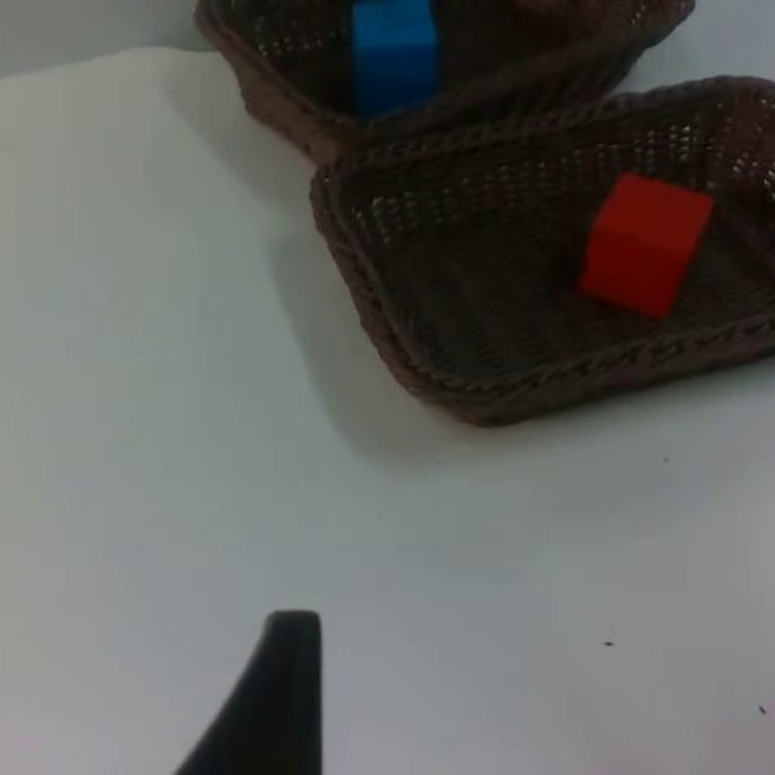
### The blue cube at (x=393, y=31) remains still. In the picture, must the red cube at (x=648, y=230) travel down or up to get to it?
up

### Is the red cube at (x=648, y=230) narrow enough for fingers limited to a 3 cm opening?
nope

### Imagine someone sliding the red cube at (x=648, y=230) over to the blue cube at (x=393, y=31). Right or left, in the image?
left

